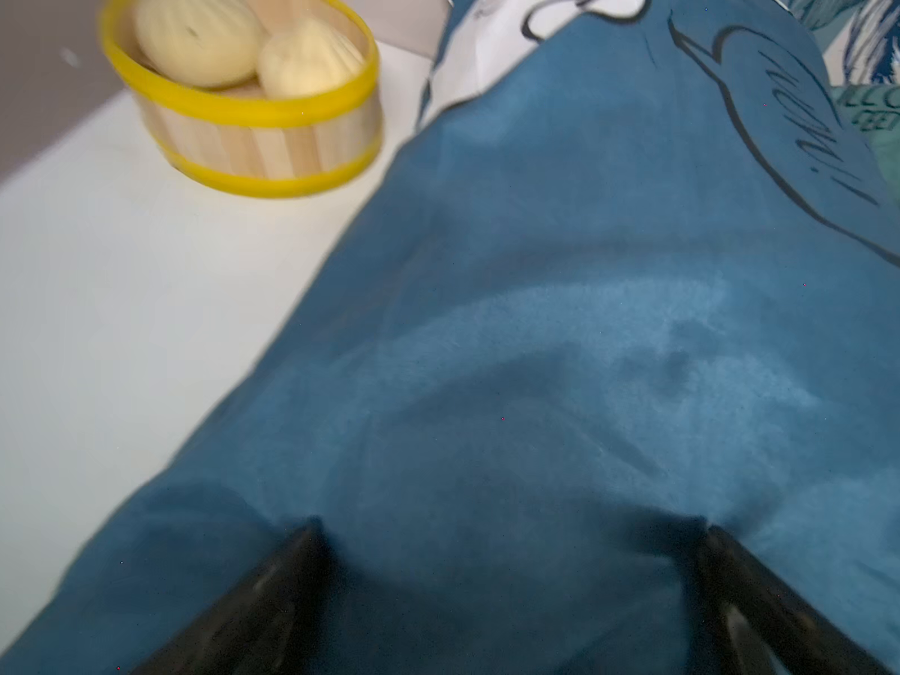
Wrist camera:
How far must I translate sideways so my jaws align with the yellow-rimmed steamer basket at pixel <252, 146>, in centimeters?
Left by 16 cm
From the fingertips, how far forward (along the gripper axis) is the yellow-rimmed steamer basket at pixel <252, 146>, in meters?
0.20 m
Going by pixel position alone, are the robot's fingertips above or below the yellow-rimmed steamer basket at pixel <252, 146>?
Below
